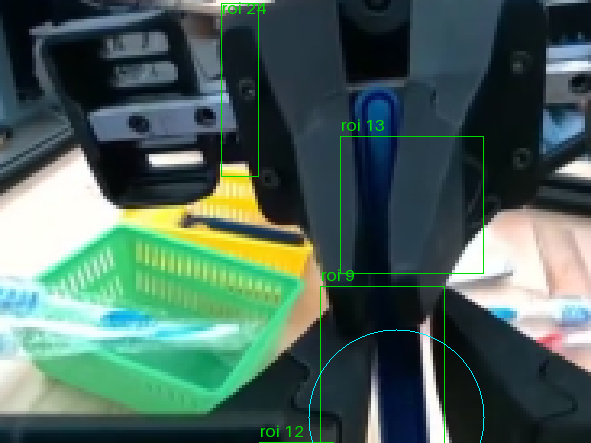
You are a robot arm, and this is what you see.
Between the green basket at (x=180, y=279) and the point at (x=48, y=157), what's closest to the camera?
The green basket at (x=180, y=279) and the point at (x=48, y=157) differ in depth, and the closer of them is the green basket at (x=180, y=279).

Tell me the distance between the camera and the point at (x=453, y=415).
Seen from the camera, the point at (x=453, y=415) lies at a depth of 86 millimeters.

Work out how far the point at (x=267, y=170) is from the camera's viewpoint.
The estimated depth of the point at (x=267, y=170) from the camera is 142 millimeters.

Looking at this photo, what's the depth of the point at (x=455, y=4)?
The point at (x=455, y=4) lies at roughly 114 millimeters from the camera.

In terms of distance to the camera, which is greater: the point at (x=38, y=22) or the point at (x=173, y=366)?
Between the point at (x=38, y=22) and the point at (x=173, y=366), the greater distance from the camera belongs to the point at (x=38, y=22).

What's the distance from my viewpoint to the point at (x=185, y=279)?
The camera is separated from the point at (x=185, y=279) by 400 millimeters.

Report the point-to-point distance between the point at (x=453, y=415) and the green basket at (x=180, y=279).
The green basket at (x=180, y=279) lies at a distance from the point at (x=453, y=415) of about 335 millimeters.

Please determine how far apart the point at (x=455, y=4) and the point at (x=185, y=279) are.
The direct distance between the point at (x=455, y=4) and the point at (x=185, y=279) works out to 320 millimeters.

